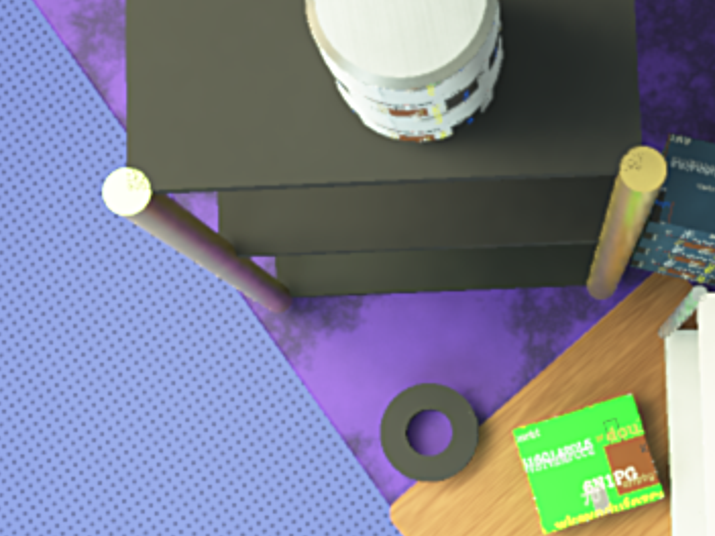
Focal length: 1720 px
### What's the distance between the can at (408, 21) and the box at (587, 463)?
0.58m.

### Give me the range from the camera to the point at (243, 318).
2.04m.

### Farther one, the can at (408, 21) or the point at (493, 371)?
The point at (493, 371).

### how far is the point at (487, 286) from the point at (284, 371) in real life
0.85m.

